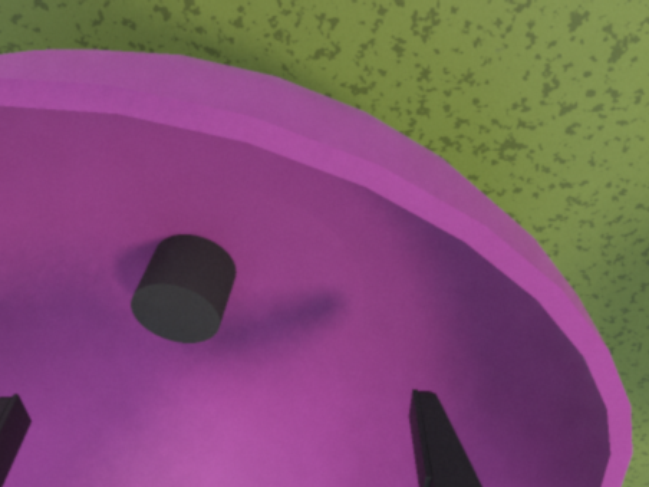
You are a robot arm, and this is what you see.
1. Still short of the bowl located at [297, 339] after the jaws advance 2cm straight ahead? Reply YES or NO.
YES
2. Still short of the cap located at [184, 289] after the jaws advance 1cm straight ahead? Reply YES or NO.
YES
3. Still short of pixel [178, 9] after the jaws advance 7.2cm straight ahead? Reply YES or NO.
NO
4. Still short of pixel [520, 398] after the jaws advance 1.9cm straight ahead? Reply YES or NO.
NO
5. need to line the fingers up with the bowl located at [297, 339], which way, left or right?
Looks like right.
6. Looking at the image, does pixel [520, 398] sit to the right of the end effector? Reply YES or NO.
YES
